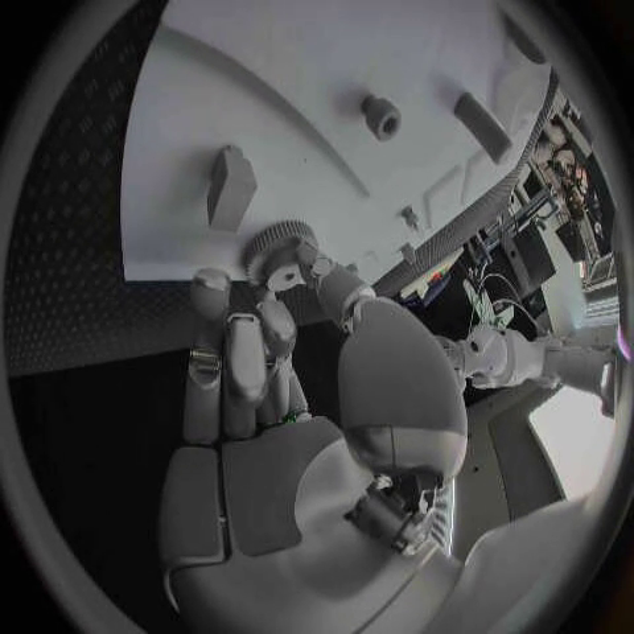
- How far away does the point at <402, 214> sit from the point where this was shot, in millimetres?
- Looks like 169 millimetres.
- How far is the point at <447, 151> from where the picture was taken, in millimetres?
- About 99 millimetres from the camera.
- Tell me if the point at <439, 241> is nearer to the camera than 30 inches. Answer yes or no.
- Yes
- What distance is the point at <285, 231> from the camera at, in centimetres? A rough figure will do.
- 11 centimetres.
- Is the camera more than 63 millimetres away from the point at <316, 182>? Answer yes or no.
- Yes
